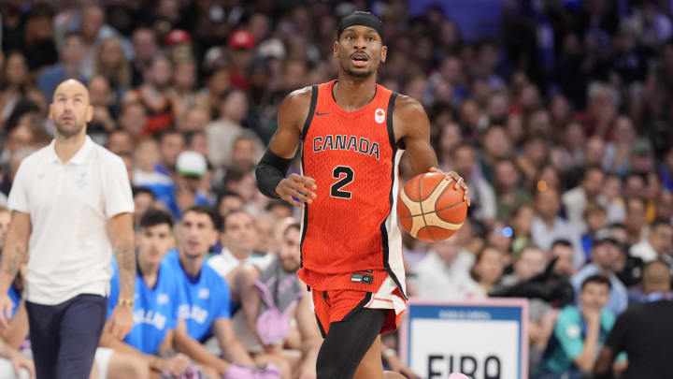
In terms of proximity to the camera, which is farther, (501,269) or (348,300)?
(501,269)

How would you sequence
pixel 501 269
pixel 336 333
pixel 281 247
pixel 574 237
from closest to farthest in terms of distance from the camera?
pixel 336 333 < pixel 281 247 < pixel 501 269 < pixel 574 237

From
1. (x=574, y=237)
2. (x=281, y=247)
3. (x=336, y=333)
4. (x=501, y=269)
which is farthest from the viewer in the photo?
(x=574, y=237)

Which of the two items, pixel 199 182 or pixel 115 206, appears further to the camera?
pixel 199 182

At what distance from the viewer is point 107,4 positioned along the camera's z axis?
21.6 m

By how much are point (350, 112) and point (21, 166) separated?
2.26m

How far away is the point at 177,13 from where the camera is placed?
21453mm

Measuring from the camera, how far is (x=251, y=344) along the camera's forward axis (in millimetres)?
14175

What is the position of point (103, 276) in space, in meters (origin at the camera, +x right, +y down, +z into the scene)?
(-1.29, 0.48, 9.84)

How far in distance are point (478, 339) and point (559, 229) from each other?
684 centimetres

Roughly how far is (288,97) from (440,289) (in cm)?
757

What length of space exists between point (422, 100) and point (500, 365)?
30.8 feet

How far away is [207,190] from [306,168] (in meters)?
8.37

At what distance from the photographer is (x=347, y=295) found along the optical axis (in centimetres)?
858

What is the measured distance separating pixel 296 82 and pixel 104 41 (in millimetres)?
2595

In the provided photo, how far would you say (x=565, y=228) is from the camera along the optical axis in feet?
65.2

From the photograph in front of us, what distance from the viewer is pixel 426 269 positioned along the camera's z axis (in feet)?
53.7

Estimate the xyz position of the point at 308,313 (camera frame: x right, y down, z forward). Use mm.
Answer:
(-219, 989, 14119)

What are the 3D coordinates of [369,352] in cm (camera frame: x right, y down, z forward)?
(16, 79, 866)

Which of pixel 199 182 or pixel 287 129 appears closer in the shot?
pixel 287 129

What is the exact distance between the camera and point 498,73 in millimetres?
26841

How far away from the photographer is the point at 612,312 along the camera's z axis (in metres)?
16.7

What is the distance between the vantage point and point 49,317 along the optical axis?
966 cm
